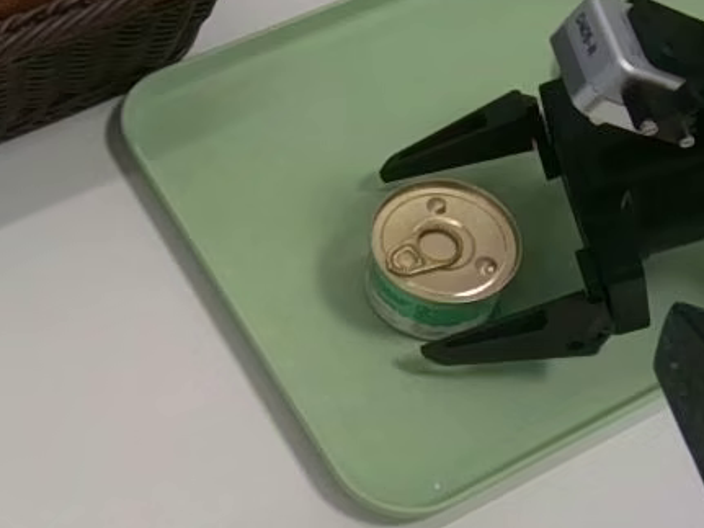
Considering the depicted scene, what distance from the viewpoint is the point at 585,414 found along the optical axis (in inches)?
18.62

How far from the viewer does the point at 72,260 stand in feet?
1.610

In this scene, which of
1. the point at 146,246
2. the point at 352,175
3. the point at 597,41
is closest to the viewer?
the point at 597,41

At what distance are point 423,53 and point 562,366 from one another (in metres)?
0.195

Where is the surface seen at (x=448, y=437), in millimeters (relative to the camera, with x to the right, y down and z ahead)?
(40, 75, 459)

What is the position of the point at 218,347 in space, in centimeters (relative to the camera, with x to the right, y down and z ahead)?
(-6.2, 3.8, 47.3)

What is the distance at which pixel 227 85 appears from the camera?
0.558 m

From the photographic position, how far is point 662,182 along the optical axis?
445mm

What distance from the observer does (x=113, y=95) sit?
54.9cm

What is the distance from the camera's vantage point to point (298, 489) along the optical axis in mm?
438

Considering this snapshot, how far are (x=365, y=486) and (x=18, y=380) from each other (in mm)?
159

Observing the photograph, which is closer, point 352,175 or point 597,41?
point 597,41

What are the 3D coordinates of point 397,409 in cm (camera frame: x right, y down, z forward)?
(1.8, 6.4, 46.3)

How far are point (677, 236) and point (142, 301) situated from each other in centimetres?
23.1

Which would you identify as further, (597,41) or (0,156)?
(0,156)

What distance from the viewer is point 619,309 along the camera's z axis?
17.85 inches

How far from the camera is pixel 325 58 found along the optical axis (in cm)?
57.5

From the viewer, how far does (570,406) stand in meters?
0.474

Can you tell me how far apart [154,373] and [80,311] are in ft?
0.156

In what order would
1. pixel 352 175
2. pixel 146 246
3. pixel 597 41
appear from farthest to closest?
pixel 352 175 → pixel 146 246 → pixel 597 41

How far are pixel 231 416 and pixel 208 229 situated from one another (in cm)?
9.9

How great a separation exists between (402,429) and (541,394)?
0.064 meters
